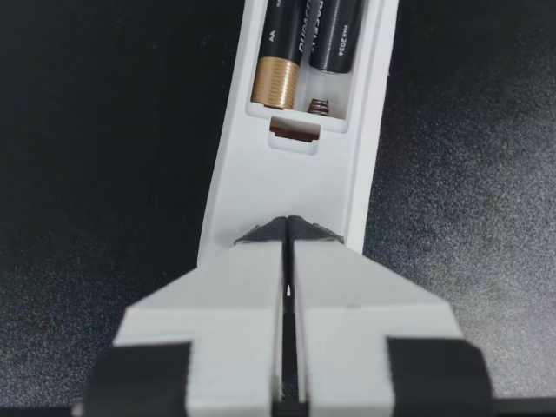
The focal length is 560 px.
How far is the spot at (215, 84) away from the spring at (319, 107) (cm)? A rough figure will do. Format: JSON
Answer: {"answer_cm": 4}
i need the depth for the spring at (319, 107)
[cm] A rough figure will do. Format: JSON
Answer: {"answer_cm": 18}
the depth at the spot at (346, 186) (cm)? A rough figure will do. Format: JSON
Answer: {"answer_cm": 17}
